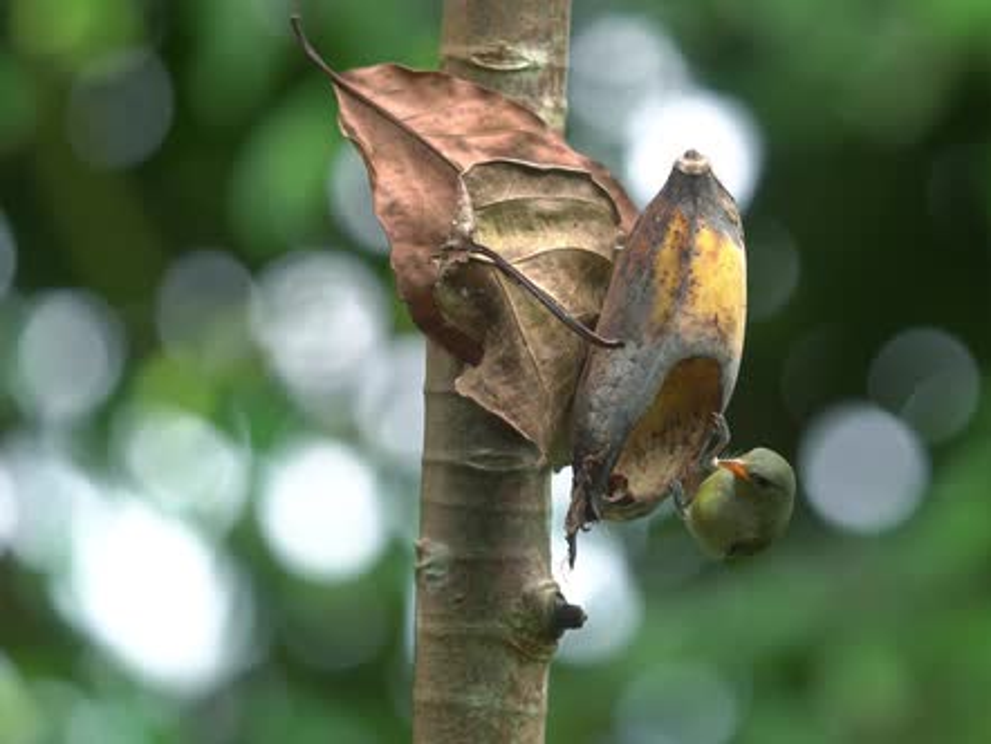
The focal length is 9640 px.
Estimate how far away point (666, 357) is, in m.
2.841
